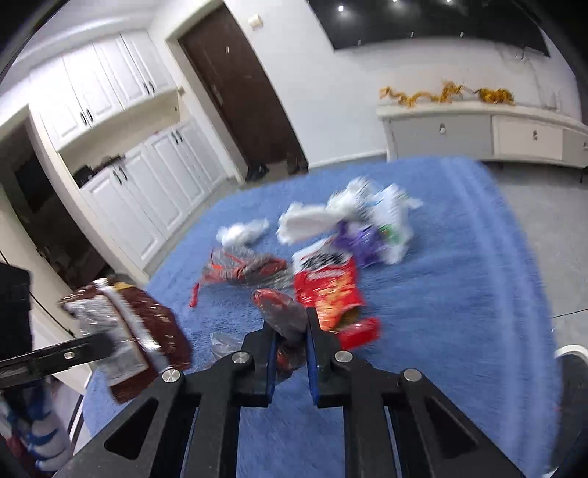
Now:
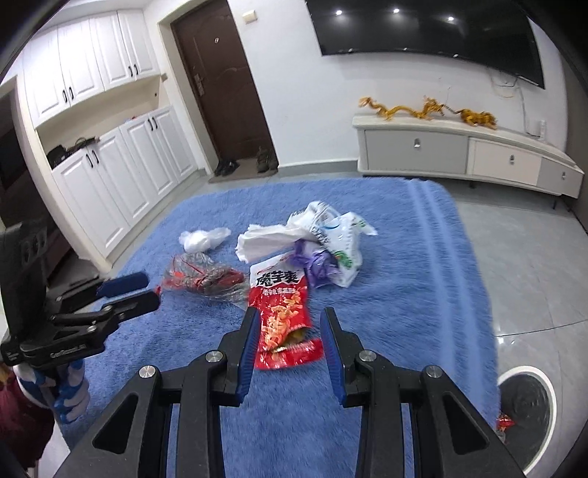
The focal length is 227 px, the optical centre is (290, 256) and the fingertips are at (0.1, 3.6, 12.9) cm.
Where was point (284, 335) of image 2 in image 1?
[337, 317]
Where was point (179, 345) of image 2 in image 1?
[220, 340]
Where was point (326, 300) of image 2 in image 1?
[378, 278]
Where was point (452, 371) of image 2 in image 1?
[512, 344]
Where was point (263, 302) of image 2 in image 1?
[309, 287]
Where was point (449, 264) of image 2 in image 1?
[496, 233]
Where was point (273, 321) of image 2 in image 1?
[322, 305]
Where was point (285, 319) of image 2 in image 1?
[336, 301]
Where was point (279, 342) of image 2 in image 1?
[332, 325]
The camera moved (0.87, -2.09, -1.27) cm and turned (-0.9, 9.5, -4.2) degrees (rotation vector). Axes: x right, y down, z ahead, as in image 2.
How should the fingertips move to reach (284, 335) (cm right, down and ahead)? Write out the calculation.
Match in image 1: (337, 317)
Lens distortion: small
Without the rotation = (337, 317) rotated by (0.9, -9.5, 4.2) degrees = (294, 314)
Parallax in y = 314 - 335 = -21 px
Pixels from centre = 314 - 256 = 58 px
Depth = (focal length × move down - pixels from centre × move ahead) / parallax = (227 × (-2.09) - 58 × (-1.27)) / (-21) = (-474.43 - (-73.66)) / (-21) = -400.77 / (-21) = 19.1 cm
Right of the camera ≈ -0.5 cm
Down from the camera ≈ 6.9 cm
Offset = (right, down, depth) - fingertips = (-0.5, 6.9, 19.1) - (0.1, 3.6, 12.9) = (-0.6, 3.3, 6.2) cm
Between the fingers? no
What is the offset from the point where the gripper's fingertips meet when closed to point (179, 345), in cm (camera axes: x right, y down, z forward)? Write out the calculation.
Match in image 1: (220, 340)
Lens distortion: too large to triangulate
Estimated depth ≈ 21.6 cm
Right of the camera ≈ -12.3 cm
Down from the camera ≈ 9.9 cm
Offset = (right, down, depth) - fingertips = (-12.3, 9.9, 21.6) - (0.1, 3.6, 12.9) = (-12.4, 6.3, 8.7) cm
Between the fingers? no
